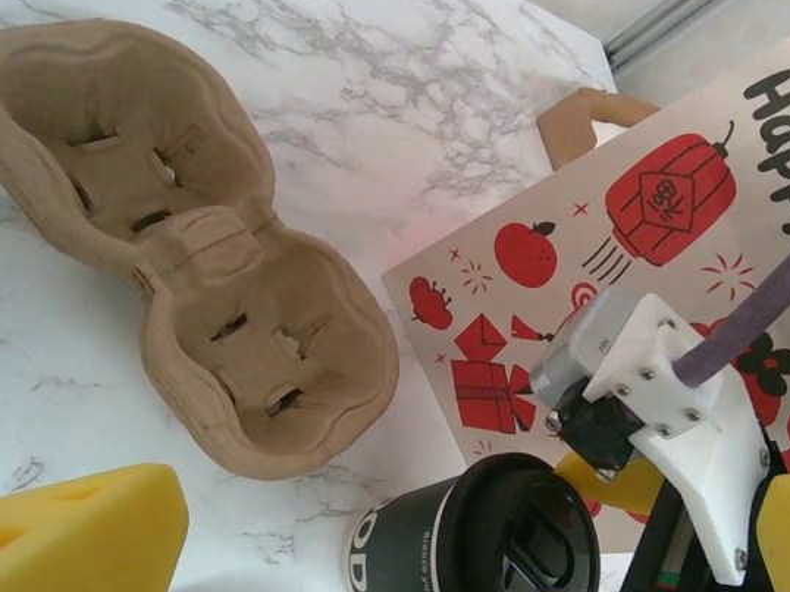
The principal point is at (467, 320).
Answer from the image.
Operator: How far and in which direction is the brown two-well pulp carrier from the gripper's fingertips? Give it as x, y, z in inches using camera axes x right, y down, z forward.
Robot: (-4.3, -2.4, 6.2)
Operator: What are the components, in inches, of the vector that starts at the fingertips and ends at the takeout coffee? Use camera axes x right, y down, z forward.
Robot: (-0.9, 2.9, 5.9)
